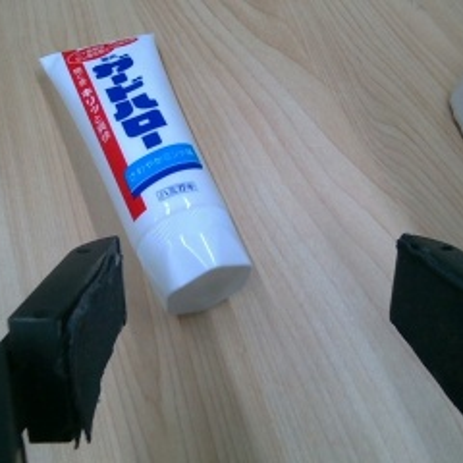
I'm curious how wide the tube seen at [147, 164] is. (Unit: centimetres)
3.8 centimetres
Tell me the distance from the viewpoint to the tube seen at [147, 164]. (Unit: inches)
6.3 inches
